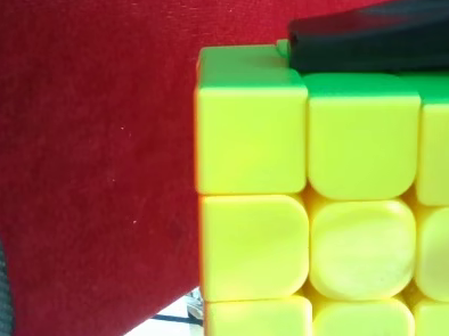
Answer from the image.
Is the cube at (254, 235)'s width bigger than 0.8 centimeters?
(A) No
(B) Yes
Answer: (B)
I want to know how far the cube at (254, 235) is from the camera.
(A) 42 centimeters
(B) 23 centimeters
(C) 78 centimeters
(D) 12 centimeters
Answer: (D)
